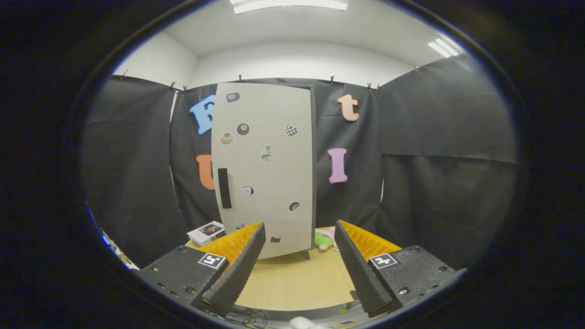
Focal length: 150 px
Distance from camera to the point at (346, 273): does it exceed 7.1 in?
yep
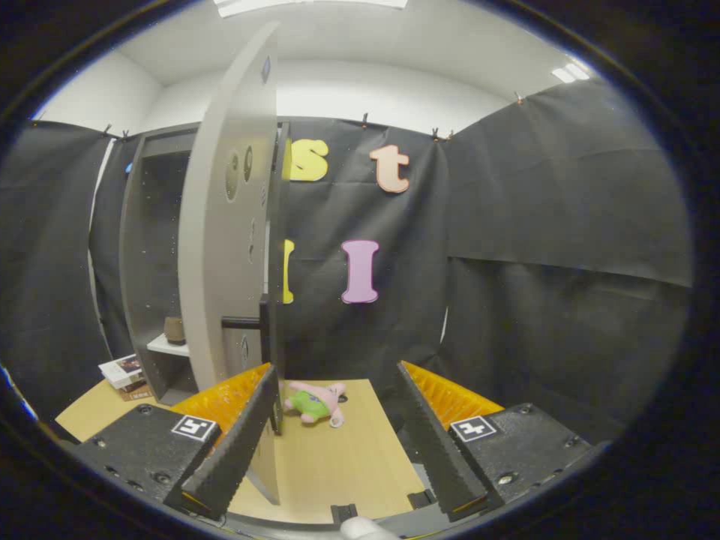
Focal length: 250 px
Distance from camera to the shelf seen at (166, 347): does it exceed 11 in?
yep
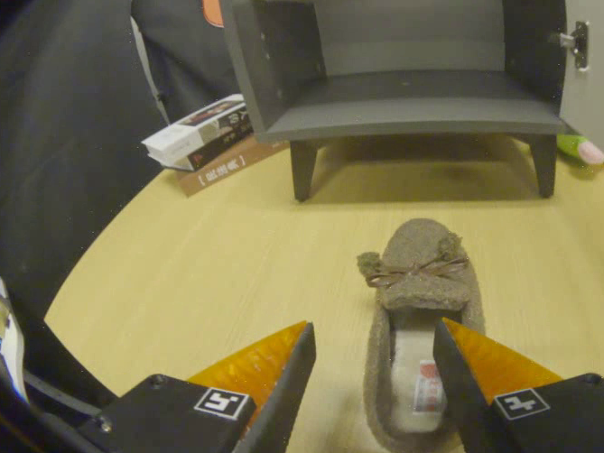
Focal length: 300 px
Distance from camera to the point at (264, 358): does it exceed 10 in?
nope
